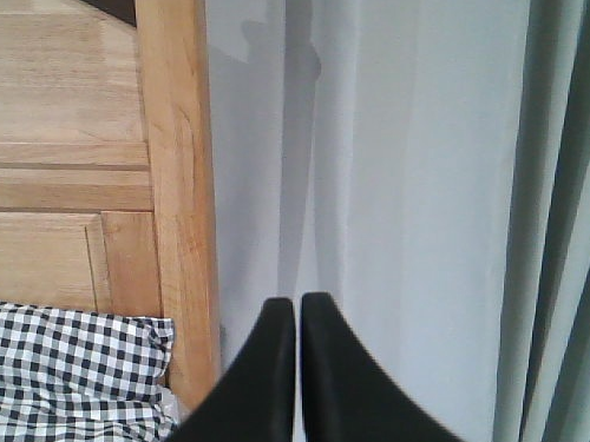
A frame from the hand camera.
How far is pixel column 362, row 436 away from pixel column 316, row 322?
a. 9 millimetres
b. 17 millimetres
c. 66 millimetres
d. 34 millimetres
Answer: d
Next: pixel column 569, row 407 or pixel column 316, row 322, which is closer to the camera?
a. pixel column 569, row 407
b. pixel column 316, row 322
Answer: b
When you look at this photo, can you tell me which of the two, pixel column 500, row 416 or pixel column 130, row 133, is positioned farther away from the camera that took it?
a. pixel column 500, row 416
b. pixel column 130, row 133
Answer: a
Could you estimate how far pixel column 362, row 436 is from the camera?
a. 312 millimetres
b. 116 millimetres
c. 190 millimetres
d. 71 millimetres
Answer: d
